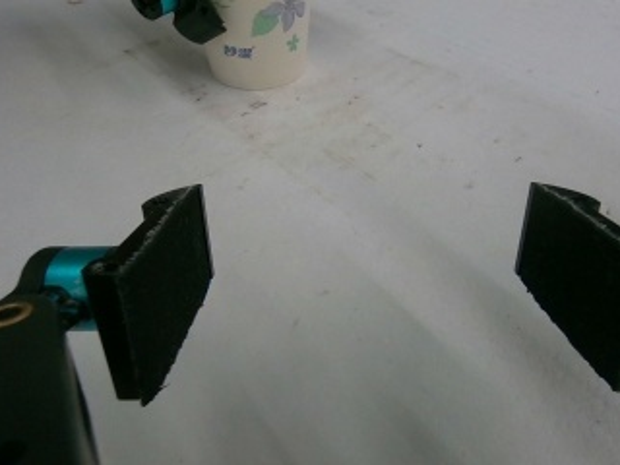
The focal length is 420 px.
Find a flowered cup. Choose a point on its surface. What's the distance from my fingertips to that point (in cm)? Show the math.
Where the fingertips would meet: at (363, 264), depth: about 11.2 cm
Flowered cup: at (254, 53), depth: about 20.7 cm
Forward = object depth - fingertip depth = 20.7 - 11.2 = 9.5 cm
Right of the fingertips: about -4.6 cm
Down from the fingertips: about -9.7 cm
Straight-line distance = sqrt(forward^2 + right^2 + down^2) = sqrt(9.5^2 + (-4.6)^2 + (-9.7)^2) = 14.3 cm
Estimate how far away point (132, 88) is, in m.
0.221
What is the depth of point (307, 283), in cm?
14.3
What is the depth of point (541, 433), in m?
0.113
